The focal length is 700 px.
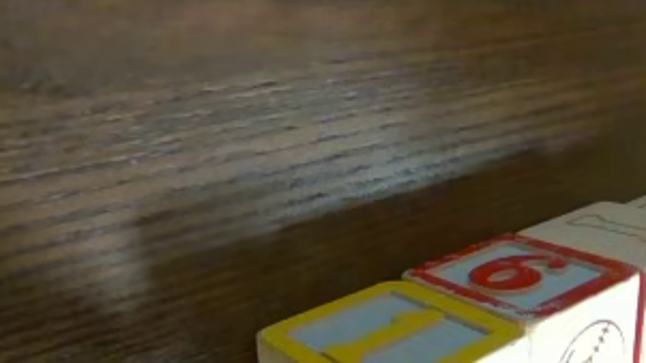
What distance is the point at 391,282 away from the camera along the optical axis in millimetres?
119

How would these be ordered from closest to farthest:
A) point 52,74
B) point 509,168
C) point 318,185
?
point 52,74
point 318,185
point 509,168

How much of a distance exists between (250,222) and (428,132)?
0.123 feet

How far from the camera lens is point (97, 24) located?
0.09m

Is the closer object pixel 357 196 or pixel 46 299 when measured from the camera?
pixel 46 299

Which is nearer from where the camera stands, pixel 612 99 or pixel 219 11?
pixel 219 11

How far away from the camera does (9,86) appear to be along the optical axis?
0.08 m

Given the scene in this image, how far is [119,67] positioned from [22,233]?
0.93 inches

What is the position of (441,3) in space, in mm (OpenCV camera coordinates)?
(20, -29, 120)

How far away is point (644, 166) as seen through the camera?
6.56 inches

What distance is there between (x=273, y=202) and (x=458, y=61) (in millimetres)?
43

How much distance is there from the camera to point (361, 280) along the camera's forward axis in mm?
119

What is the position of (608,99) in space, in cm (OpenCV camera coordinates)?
(6.2, -1.7, 15.3)

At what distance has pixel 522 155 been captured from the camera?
139 millimetres

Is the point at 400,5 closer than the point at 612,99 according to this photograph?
Yes

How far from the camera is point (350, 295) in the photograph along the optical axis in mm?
116

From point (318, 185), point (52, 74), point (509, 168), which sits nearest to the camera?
point (52, 74)

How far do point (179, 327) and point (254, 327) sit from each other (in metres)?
0.01

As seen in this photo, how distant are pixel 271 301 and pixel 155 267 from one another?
21mm

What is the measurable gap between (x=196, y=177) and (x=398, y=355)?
0.04 m

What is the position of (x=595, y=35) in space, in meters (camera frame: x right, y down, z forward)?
(0.056, -0.030, 0.146)

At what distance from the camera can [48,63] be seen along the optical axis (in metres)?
0.08

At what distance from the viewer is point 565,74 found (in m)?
0.14
